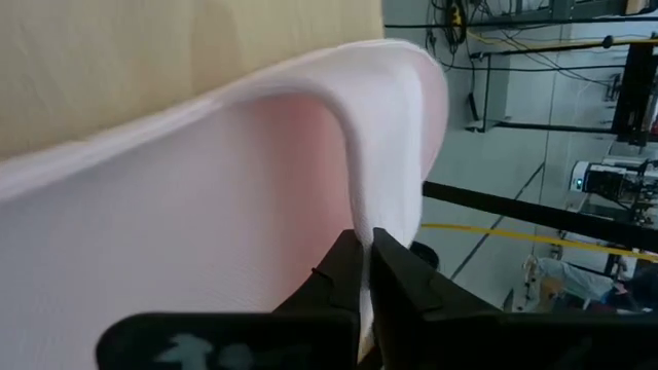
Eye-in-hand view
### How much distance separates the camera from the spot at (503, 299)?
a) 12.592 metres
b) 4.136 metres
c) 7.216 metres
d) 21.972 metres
b) 4.136 metres

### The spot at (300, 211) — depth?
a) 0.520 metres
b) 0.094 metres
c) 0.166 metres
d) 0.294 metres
c) 0.166 metres

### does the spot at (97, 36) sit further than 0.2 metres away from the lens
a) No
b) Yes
a) No

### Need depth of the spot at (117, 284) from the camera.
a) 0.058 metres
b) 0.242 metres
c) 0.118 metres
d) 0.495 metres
c) 0.118 metres

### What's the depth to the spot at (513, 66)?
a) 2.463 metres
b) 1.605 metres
a) 2.463 metres

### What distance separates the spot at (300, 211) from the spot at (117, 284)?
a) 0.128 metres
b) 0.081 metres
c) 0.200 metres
b) 0.081 metres

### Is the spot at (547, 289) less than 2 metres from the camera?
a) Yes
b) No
b) No

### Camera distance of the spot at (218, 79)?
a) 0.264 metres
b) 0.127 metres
b) 0.127 metres

